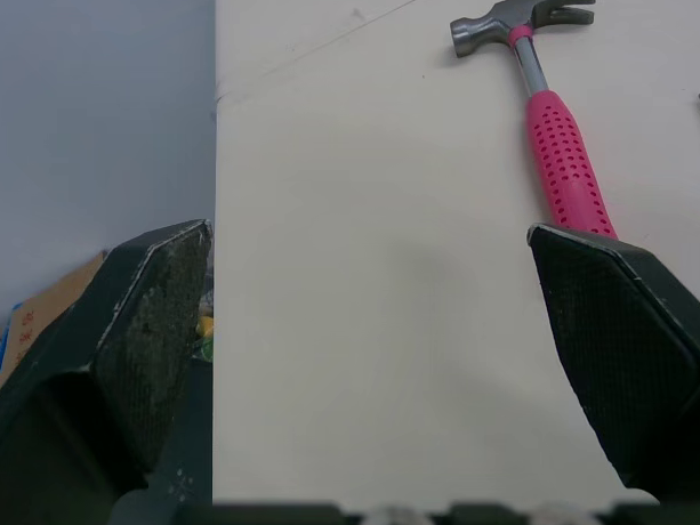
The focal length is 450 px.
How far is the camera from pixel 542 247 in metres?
0.094

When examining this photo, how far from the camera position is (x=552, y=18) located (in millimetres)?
257

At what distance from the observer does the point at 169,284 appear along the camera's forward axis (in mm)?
74

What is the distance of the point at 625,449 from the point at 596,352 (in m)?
0.015

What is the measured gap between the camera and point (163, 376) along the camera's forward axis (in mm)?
70

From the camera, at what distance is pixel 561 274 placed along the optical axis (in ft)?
0.282

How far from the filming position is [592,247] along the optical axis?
7.5 centimetres

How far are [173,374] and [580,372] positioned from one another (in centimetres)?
7.0

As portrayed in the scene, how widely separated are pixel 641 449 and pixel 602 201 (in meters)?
0.143

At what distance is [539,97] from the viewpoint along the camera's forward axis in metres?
0.219

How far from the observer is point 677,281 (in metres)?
0.066

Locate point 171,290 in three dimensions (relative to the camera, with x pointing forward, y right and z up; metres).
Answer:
(0.075, -0.030, -0.005)

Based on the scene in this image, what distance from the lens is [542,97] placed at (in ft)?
0.714

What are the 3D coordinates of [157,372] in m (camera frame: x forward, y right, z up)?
(0.068, -0.030, -0.017)

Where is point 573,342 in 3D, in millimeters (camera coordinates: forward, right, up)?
(81, 41, -15)

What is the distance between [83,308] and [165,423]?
2.3cm

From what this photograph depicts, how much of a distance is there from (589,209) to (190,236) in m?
0.160
